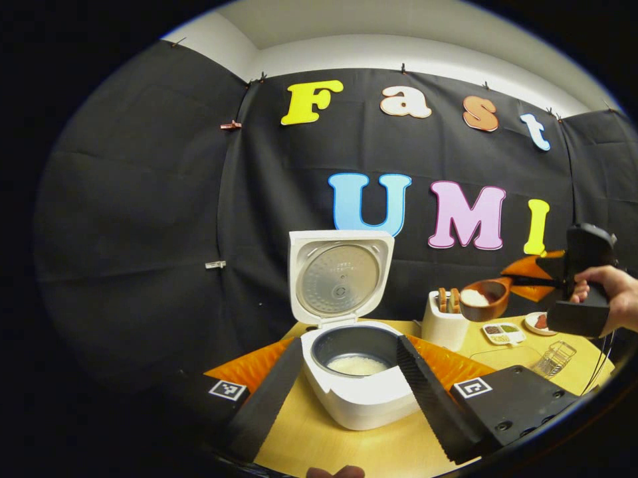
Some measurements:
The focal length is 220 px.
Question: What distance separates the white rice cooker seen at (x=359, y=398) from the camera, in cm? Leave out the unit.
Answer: 19.7

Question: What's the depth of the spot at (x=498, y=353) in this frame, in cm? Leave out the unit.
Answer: 37.3

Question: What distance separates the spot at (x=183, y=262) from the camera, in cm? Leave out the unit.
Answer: 69.2

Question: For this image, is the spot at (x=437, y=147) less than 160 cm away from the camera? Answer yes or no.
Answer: yes

